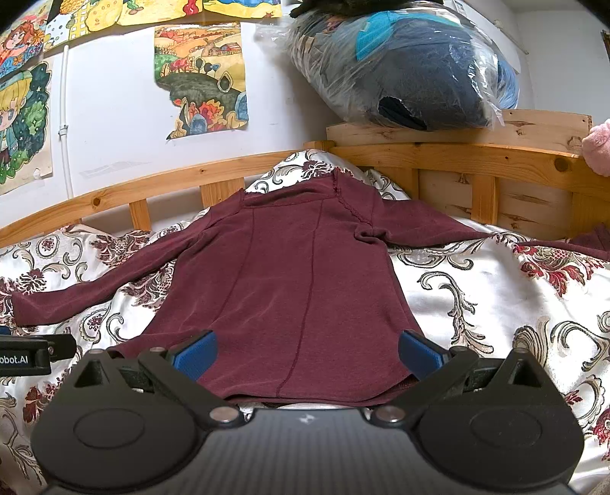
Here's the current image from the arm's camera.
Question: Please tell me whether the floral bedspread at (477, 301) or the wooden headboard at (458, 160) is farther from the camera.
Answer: the wooden headboard

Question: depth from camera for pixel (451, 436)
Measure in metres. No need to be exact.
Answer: ~0.04 metres

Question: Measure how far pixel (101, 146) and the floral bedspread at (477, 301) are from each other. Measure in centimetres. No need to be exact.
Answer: ~89 centimetres

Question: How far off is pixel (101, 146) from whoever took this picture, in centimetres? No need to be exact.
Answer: ~58 centimetres

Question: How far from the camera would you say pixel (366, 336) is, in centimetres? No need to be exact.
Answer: ~29 centimetres

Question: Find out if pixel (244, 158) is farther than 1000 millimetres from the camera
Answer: no

